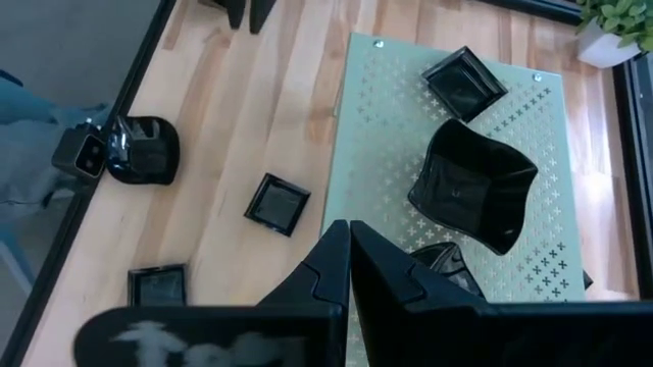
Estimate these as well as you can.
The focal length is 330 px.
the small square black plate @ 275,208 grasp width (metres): 0.060
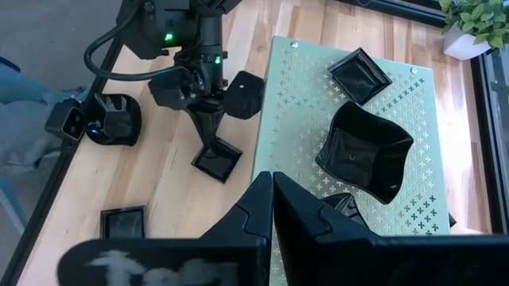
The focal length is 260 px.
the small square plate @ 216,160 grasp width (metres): 0.059
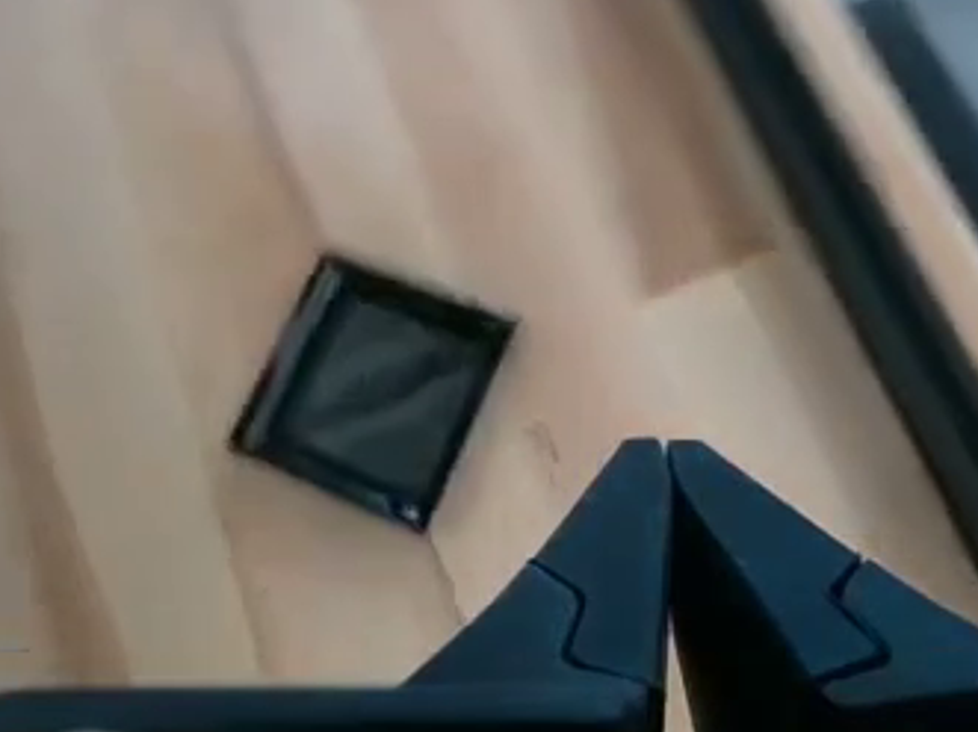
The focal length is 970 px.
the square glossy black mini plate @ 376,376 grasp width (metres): 0.058
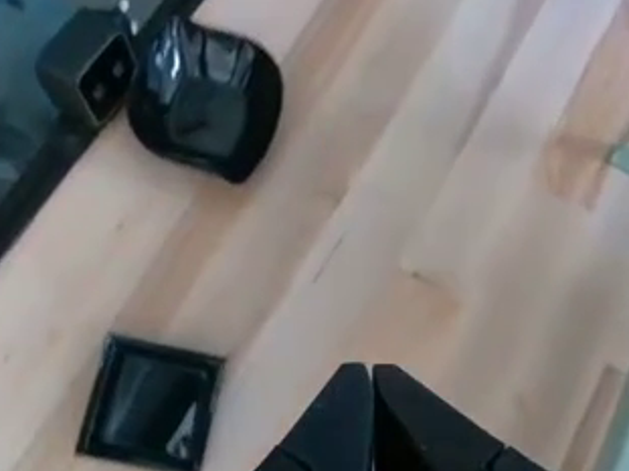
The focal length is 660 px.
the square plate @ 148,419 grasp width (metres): 0.059
